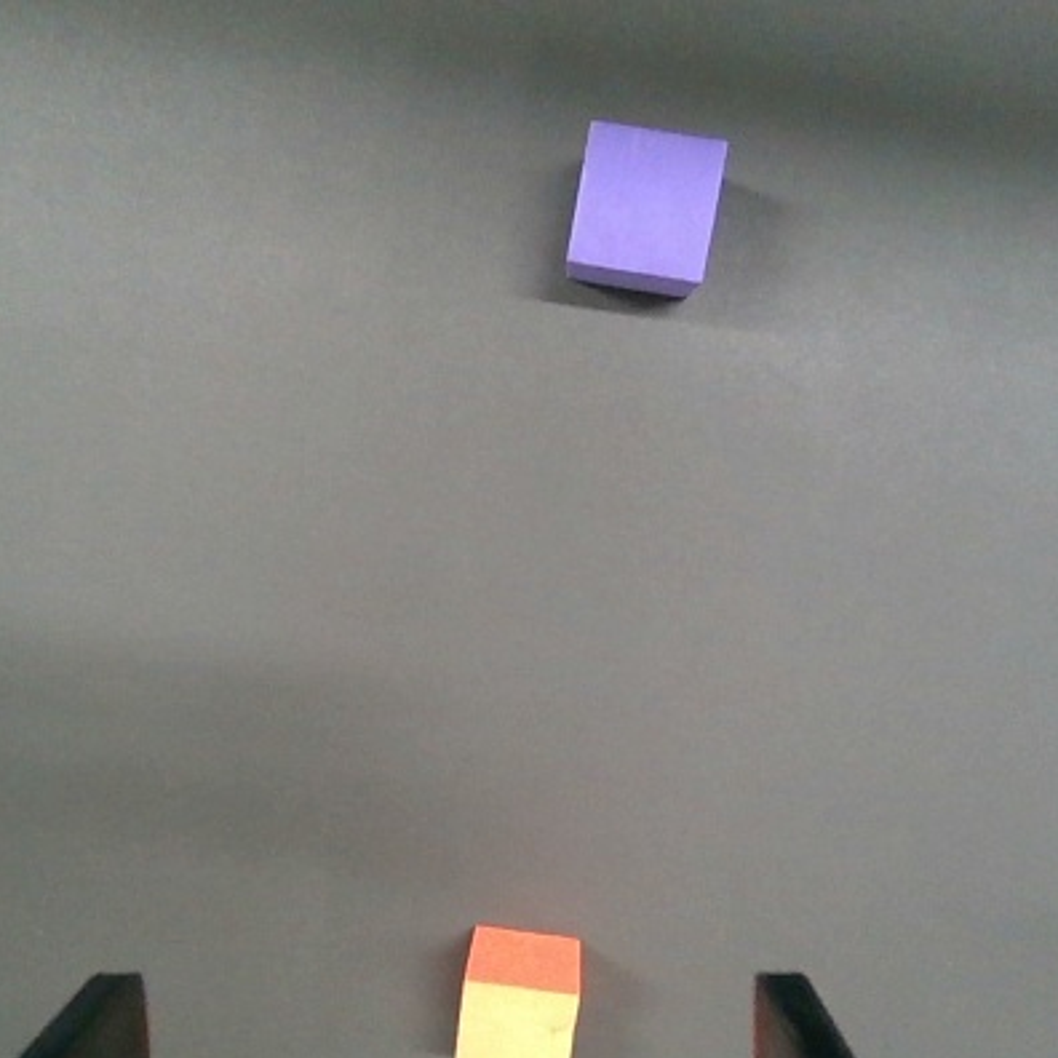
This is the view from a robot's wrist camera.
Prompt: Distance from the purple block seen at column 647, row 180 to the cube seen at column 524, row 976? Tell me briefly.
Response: Roughly 39.7 cm in a straight line.

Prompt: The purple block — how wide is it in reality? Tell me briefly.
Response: It's about 6.2 cm across.

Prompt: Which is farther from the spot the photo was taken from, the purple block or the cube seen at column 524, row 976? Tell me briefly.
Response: The cube, I'd say.

